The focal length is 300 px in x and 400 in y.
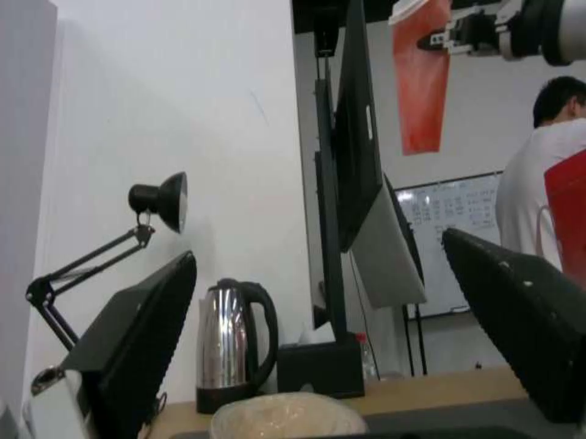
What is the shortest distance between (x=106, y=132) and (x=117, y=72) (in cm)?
17.2

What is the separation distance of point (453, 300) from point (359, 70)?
221.8 centimetres

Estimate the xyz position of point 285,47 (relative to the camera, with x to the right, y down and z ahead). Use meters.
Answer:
(-0.025, -0.452, 1.020)

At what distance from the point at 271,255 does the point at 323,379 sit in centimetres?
31.7

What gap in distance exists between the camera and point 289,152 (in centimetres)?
95.6

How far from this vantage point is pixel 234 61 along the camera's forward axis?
3.366 ft

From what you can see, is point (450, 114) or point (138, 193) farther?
point (450, 114)

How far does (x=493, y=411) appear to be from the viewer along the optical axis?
1.721 ft

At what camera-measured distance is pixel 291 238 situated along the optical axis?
910 millimetres

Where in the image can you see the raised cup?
(422, 85)

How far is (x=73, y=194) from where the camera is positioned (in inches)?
39.00

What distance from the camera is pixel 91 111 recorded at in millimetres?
1036

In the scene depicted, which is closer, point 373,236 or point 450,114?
point 373,236

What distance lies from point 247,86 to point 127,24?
1.656 feet

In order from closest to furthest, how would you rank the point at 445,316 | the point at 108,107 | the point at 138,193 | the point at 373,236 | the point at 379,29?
the point at 138,193
the point at 108,107
the point at 373,236
the point at 445,316
the point at 379,29

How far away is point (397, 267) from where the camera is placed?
1845 millimetres

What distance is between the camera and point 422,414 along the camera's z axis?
0.540 m

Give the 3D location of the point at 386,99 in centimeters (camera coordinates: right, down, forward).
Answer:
(103.7, -102.5, 328.9)
